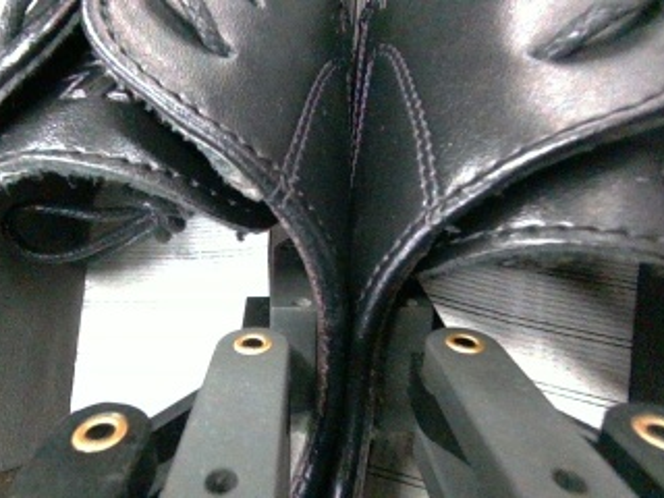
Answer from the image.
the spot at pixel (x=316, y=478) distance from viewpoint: 3.3 in.
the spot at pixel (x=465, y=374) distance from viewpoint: 2.6 in.
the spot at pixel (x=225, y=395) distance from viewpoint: 2.4 in.
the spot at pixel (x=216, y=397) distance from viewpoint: 2.4 in.
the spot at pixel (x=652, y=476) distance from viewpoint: 2.1 in.
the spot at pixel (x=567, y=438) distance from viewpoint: 2.2 in.
